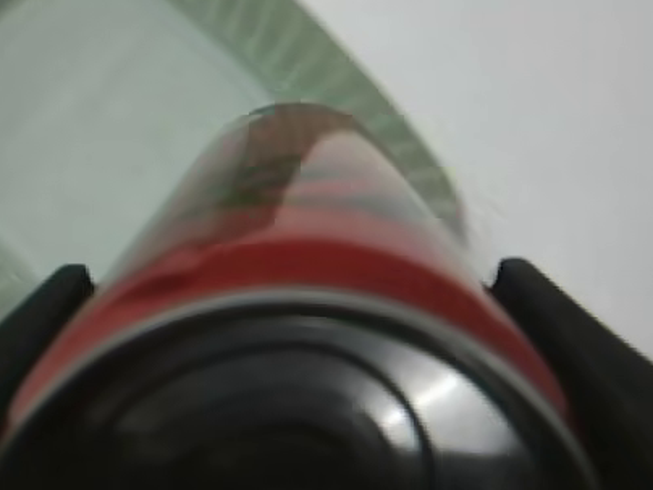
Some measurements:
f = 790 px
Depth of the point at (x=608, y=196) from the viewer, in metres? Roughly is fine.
Approx. 0.35 m

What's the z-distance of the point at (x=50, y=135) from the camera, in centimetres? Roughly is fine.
Approx. 32 cm

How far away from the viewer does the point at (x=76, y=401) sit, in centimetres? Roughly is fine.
Approx. 7 cm

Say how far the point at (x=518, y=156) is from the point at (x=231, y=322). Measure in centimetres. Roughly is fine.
Approx. 29 cm

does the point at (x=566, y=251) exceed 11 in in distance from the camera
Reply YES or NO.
YES

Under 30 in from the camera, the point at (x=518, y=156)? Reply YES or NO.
YES

